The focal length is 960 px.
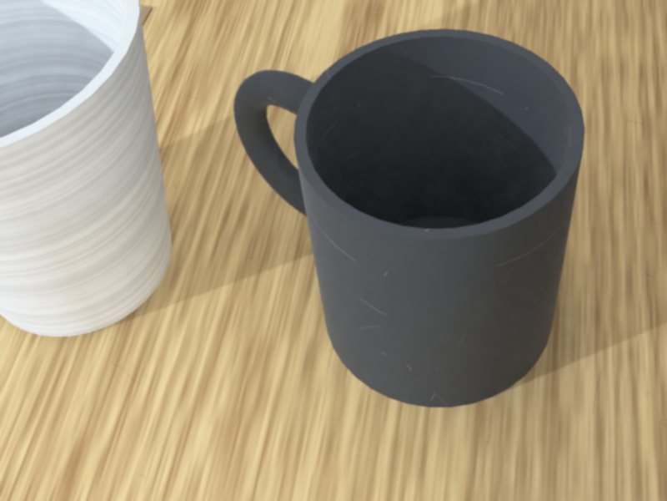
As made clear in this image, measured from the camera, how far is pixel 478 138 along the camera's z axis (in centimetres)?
27.7

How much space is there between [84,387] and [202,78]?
135mm

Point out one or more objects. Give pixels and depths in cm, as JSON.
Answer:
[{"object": "mug", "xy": [428, 168], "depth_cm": 29.2}]

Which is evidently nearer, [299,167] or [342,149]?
[299,167]

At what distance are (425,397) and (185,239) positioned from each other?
10.1cm

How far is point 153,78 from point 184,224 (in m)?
0.08

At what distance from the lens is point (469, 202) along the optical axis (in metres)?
0.30

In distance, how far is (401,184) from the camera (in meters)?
0.30

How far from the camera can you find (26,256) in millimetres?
255

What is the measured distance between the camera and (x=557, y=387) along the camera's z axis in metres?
0.28

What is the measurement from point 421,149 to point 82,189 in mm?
101

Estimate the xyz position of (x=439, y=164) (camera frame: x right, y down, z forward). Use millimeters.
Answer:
(32, -26, 291)

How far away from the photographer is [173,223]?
32.5cm

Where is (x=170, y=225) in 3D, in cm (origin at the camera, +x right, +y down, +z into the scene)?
(-5.5, -0.9, 32.4)

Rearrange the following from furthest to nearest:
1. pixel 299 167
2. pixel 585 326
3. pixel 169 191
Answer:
pixel 169 191
pixel 585 326
pixel 299 167

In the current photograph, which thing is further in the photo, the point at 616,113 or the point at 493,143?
the point at 616,113

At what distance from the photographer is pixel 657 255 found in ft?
0.98

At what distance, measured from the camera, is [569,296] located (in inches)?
11.53
